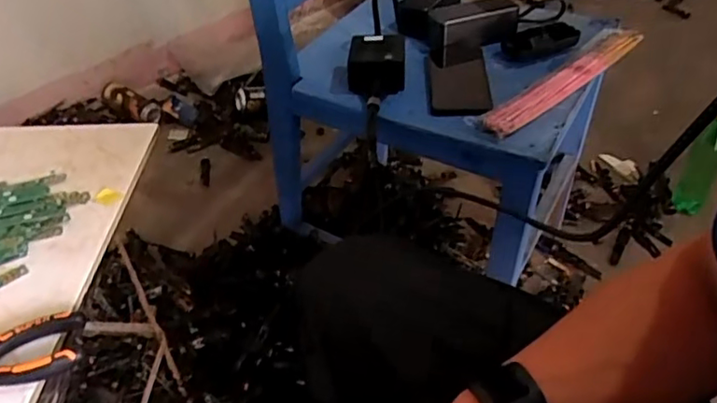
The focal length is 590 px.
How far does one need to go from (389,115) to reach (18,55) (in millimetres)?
988

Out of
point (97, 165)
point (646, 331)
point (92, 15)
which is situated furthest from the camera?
point (92, 15)

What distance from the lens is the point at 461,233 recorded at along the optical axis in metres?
1.063

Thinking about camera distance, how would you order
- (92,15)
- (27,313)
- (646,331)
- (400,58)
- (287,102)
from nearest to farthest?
(646,331)
(27,313)
(400,58)
(287,102)
(92,15)

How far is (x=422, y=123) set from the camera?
69.5 cm

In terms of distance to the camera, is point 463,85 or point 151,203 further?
point 151,203

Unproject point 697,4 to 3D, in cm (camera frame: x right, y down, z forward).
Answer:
(75.9, -44.0, 131.9)

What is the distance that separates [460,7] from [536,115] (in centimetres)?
19.4

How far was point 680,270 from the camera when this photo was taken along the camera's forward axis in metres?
0.351

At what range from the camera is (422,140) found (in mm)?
698

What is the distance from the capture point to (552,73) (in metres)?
0.723

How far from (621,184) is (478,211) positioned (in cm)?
26.9

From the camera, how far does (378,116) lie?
0.714 m

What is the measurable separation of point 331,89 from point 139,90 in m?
0.736

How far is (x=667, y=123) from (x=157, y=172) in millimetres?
1031

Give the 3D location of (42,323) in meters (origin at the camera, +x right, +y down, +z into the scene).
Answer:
(-0.246, 0.095, 0.464)

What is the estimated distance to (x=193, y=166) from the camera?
4.113 ft

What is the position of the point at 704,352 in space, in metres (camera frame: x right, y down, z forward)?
(0.206, 0.089, 0.352)

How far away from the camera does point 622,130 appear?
117.2cm

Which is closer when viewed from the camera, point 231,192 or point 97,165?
point 97,165

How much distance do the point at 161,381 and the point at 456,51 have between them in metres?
0.640

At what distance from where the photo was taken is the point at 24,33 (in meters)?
1.273

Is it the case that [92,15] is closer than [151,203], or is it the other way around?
[151,203]
